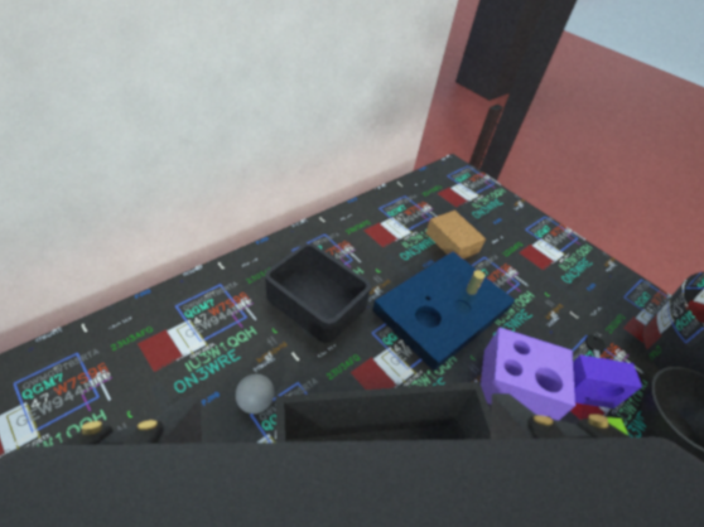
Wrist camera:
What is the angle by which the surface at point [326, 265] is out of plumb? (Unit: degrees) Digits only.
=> 1
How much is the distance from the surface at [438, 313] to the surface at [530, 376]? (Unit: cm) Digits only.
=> 14.3
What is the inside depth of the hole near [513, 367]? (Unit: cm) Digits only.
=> 2.1
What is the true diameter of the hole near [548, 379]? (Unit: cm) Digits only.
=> 3.3
